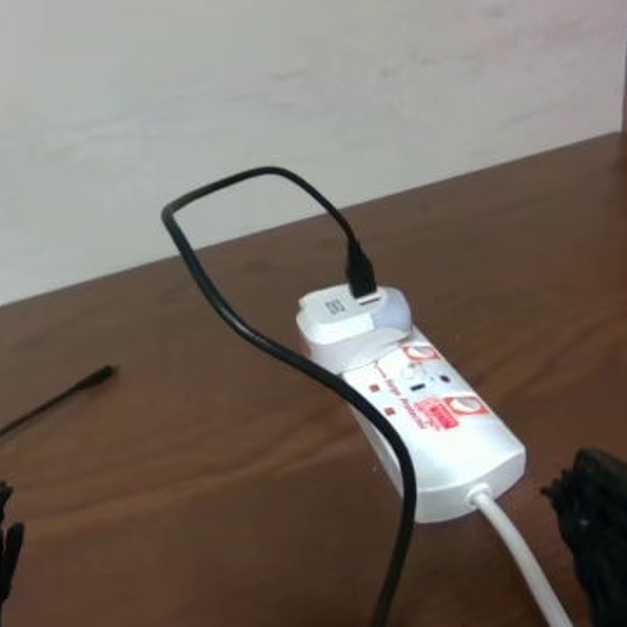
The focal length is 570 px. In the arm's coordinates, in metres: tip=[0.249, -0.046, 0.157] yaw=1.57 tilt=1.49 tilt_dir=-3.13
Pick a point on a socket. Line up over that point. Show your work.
Socket: pixel (424, 410)
Going straight down, the gripper lands: below the picture
Gap right in the picture ≈ 0.062 m
Gap up in the picture ≈ 0.175 m
Picture right, in the arm's axes = (cos(yaw), sin(yaw)) = (cos(1.57), sin(1.57)) = (0.001, 1.000)
Picture up, in the arm's axes = (-sin(yaw), cos(yaw)) = (-1.000, 0.001)
Move = gap right · picture right + gap up · picture up = 0.062 · (0.001, 1.000) + 0.175 · (-1.000, 0.001) = (-0.175, 0.062) m
New position = tip + move = (0.249, -0.046) + (-0.175, 0.062) = (0.074, 0.016) m
Length of the move = √((-0.175)² + 0.062²) = 0.186 m
Already lined up (within 0.02 m)? 0.186 ≥ 0.02, so no
